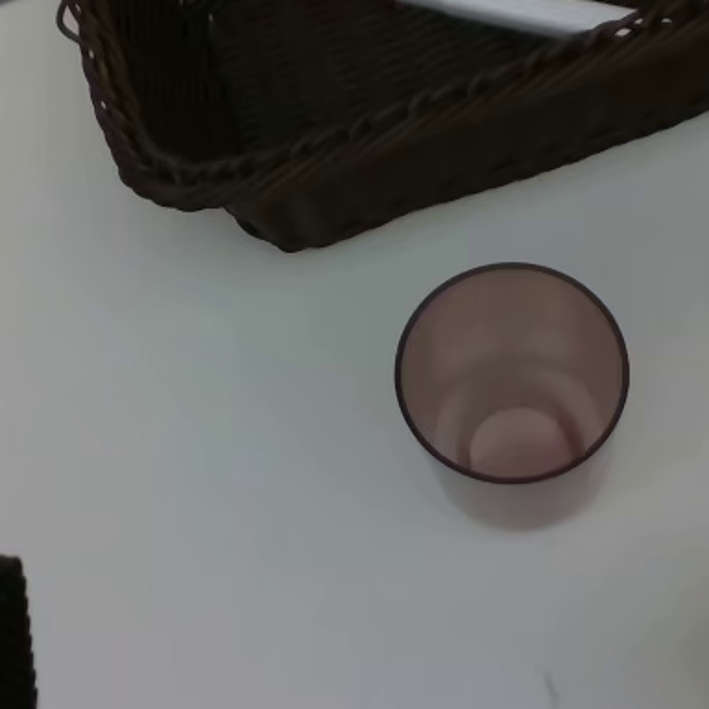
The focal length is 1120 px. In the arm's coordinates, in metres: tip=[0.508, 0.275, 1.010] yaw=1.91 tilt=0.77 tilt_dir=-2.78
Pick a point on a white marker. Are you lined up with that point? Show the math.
White marker: pixel (508, 0)
Spot straight below the gripper: (387, 699)
Error right in the image: about 0.057 m
Error up in the image: about 0.279 m
Image right, in the arm's axes = (cos(yaw), sin(yaw)) = (cos(1.91), sin(1.91)) = (-0.333, 0.943)
Image up, in the arm's axes = (-sin(yaw), cos(yaw)) = (-0.943, -0.333)
Move = error right * image right + error up * image up = 0.057 * (-0.333, 0.943) + 0.279 * (-0.943, -0.333) = (-0.282, -0.039) m
Goal = tip + move = (0.508, 0.275) + (-0.282, -0.039) = (0.226, 0.236) m
Distance to move = sqrt((-0.282)^2 + (-0.039)^2) = 0.285 m
Lined up (within 0.02 m)? 0.285 >= 0.02, so no
